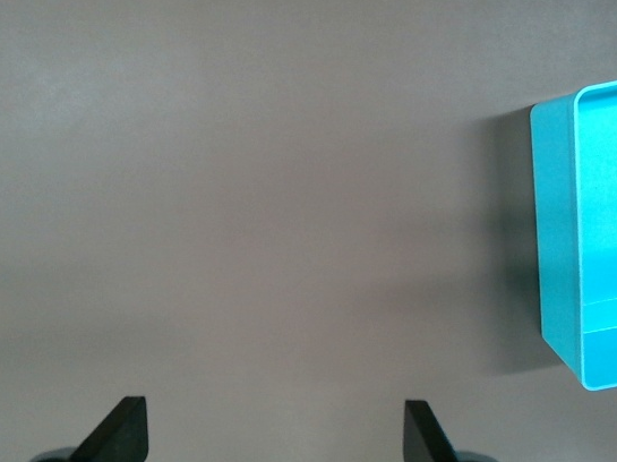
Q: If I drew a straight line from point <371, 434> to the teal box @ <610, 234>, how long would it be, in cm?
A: 39.5
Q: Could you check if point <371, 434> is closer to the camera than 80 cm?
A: Yep.
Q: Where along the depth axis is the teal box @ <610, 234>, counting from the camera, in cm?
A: 52.7
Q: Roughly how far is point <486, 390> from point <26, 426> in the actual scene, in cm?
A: 61.2
